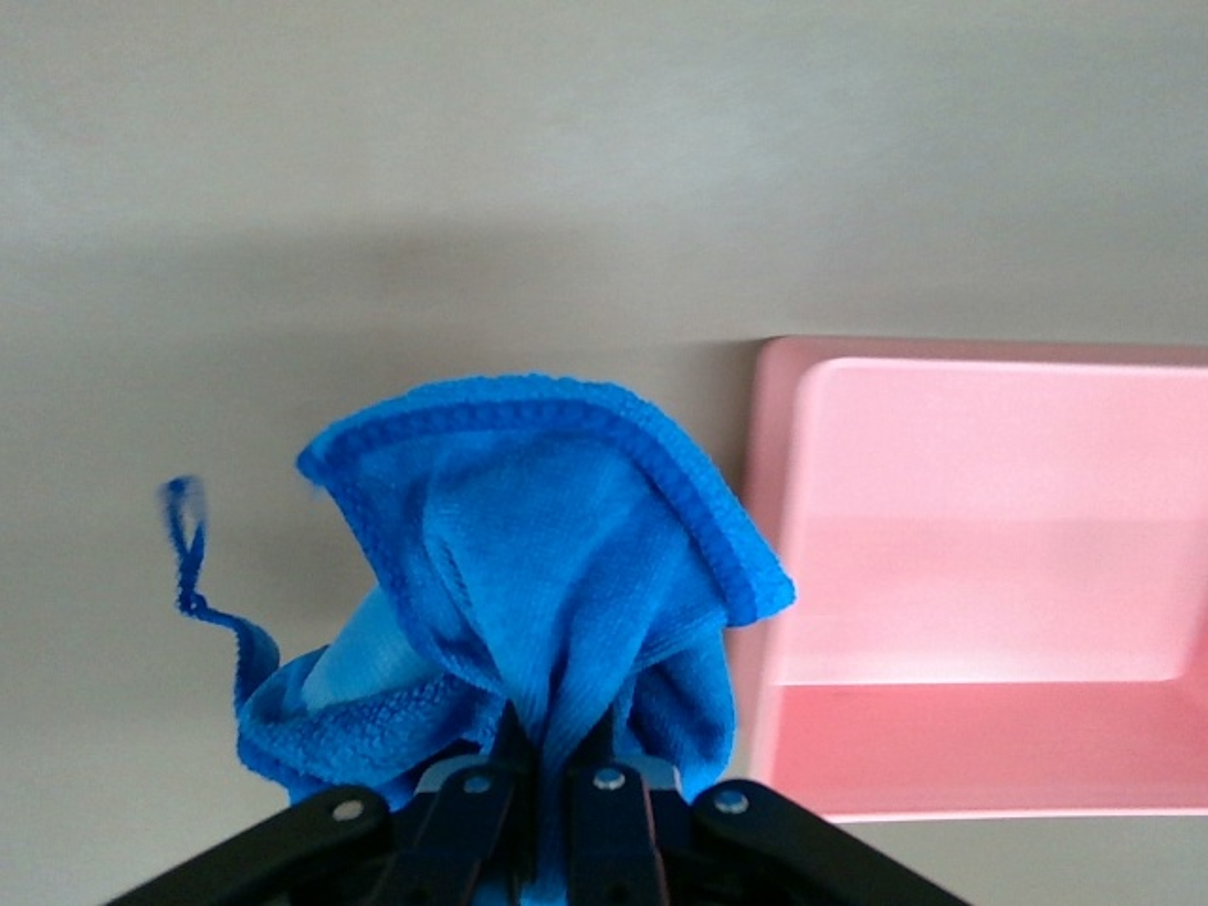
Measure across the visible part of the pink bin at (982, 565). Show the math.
Actual size ≈ 24.8 cm
Opposite edges: (969, 344), (969, 816)
Apparent size = 816 - 344 = 472 px
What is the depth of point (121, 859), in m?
0.472
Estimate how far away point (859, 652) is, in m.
0.449
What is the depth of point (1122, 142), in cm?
35.7
